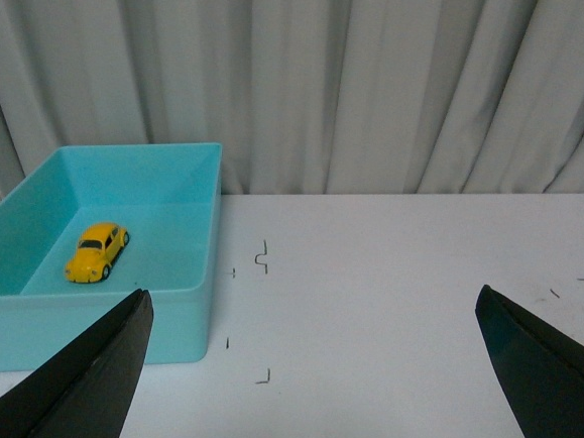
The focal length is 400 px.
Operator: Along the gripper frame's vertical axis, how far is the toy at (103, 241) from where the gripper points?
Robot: down: 7.9 in
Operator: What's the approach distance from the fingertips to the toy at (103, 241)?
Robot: 12.3 in
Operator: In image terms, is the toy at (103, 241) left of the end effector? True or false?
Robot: true
